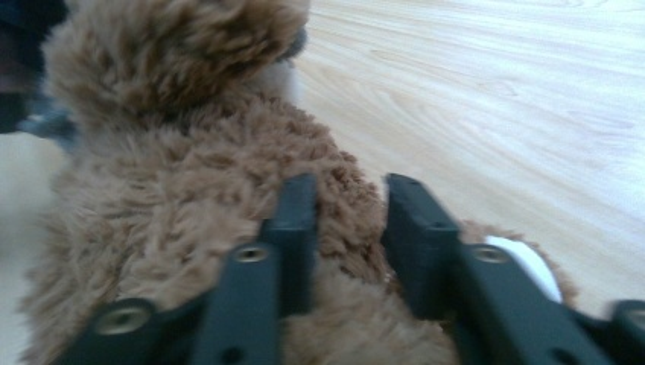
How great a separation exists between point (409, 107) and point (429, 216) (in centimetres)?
21.8

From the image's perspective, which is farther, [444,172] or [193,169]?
[444,172]

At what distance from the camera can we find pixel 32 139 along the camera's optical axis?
386 mm

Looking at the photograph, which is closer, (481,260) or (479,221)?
(481,260)

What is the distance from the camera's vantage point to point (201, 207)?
0.098 metres

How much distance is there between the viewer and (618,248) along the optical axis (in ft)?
0.555

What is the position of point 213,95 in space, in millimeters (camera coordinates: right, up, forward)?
(-47, 38, 143)

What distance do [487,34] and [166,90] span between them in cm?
32.9

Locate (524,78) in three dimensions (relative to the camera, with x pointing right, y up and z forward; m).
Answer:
(0.170, 0.088, 0.276)

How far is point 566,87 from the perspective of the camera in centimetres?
25.8

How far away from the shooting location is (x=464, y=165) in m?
0.227

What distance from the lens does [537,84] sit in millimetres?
268

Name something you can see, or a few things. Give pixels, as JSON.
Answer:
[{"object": "plush toy", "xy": [189, 152]}]

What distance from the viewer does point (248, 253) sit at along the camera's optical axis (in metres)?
0.071

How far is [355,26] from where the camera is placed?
41.1 cm

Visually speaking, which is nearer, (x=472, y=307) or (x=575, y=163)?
(x=472, y=307)

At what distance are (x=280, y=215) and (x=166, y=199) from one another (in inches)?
1.81
